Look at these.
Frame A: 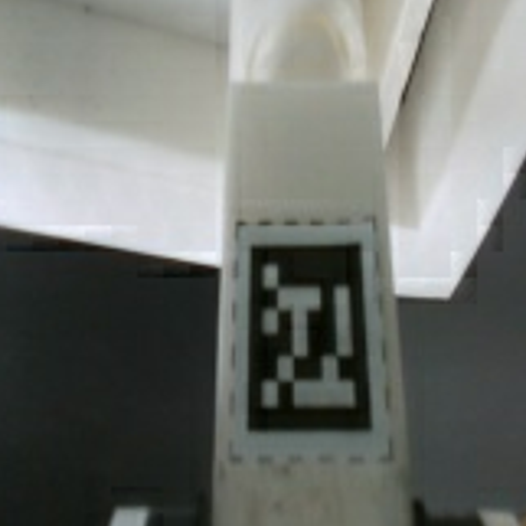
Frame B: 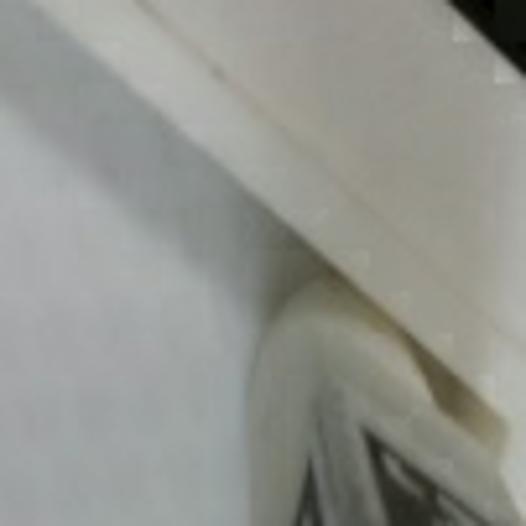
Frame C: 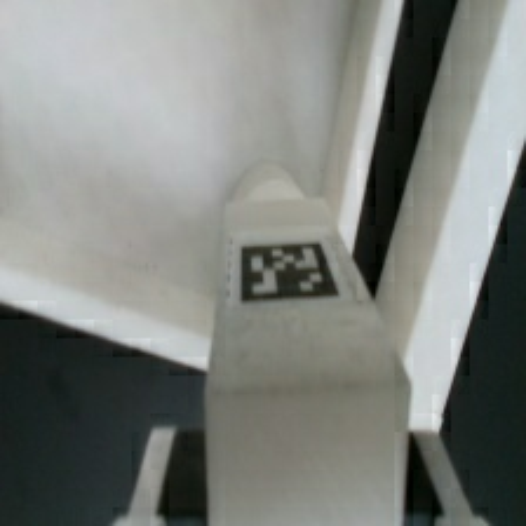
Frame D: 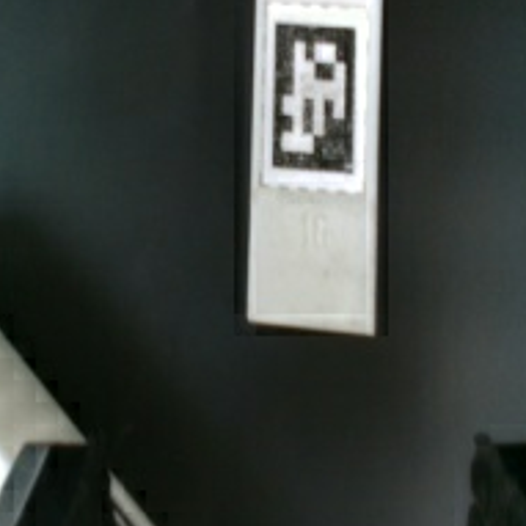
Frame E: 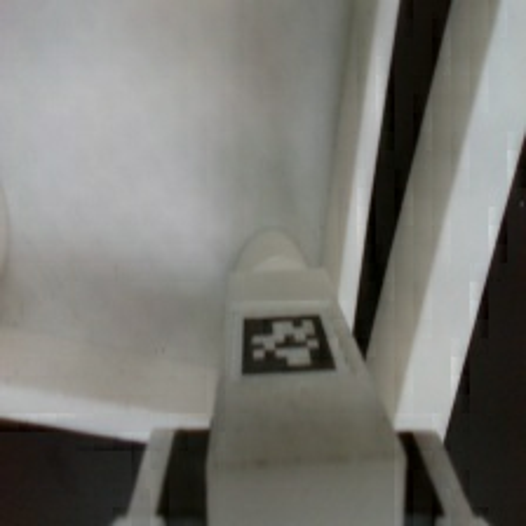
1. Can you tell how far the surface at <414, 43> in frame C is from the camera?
About 0.149 meters.
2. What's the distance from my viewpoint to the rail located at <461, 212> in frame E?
About 0.122 meters.
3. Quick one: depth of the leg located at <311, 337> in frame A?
About 0.077 meters.
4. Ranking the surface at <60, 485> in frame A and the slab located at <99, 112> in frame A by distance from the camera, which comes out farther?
The surface at <60, 485> in frame A.
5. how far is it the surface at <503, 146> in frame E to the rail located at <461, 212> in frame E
About 0.017 meters.
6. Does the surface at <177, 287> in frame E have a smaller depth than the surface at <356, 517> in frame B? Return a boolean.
False
